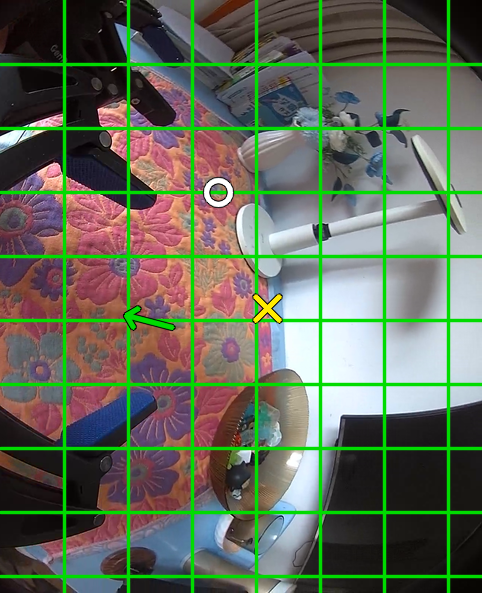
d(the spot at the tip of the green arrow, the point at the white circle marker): 11 in.
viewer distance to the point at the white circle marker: 15 in.
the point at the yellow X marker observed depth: 18 in.
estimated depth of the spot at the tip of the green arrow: 9 in.
